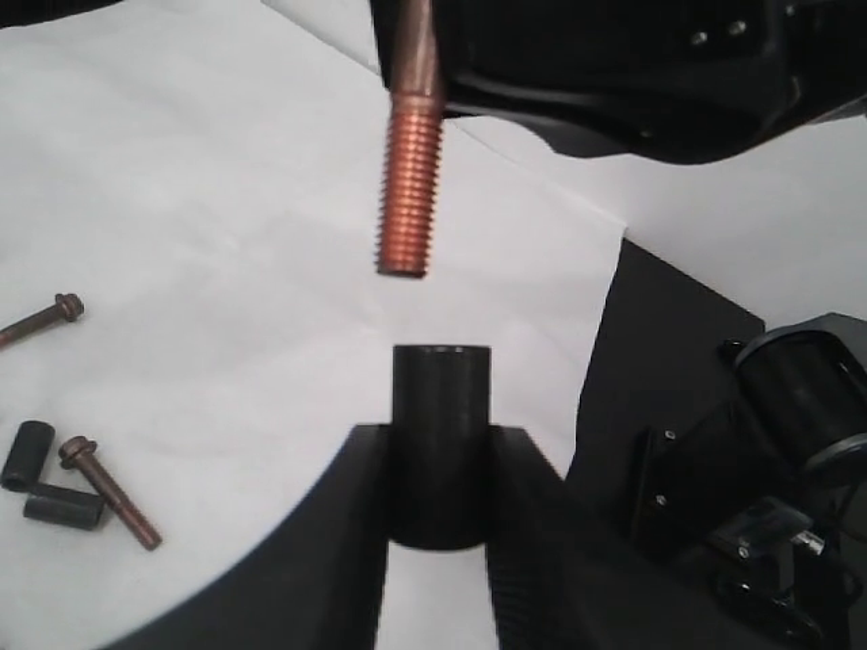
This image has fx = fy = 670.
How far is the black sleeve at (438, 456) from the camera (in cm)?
10.8
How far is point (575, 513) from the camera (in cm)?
8.7
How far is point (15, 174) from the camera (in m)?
0.484
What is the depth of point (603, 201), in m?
0.768
